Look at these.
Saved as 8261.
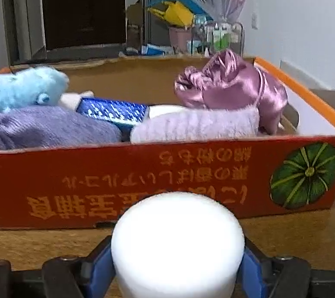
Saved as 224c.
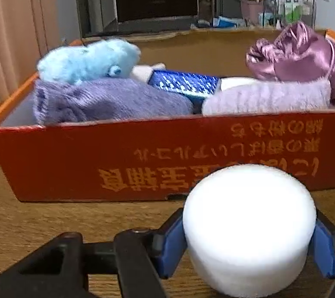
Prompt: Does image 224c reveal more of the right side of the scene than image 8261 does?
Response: no

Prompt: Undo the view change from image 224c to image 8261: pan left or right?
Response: left

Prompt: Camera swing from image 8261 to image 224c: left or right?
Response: left

